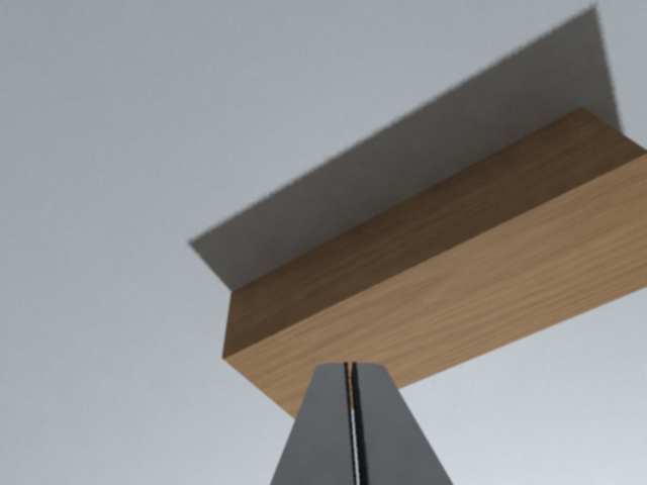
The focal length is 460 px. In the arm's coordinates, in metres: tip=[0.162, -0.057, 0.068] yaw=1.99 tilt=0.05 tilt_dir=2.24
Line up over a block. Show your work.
Block: at (455, 266)
Going straight down, the gripper lands at: (320, 165)
Error right in the image ~ 0.047 m
Error up in the image ~ -0.020 m
Image right, in the arm's axes = (cos(yaw), sin(yaw)) = (cos(1.99), sin(1.99)) = (-0.407, 0.913)
Image up, in the arm's axes = (-sin(yaw), cos(yaw)) = (-0.913, -0.407)
Move = error right * image right + error up * image up = 0.047 * (-0.407, 0.913) + (-0.020) * (-0.913, -0.407) = (-0.001, 0.051) m
Target = tip + move = (0.162, -0.057) + (-0.001, 0.051) = (0.161, -0.006) m
Length of the move = sqrt((-0.001)**2 + 0.051**2) = 0.051 m
Lined up to begin with (within 0.02 m)? 0.051 >= 0.02, so no
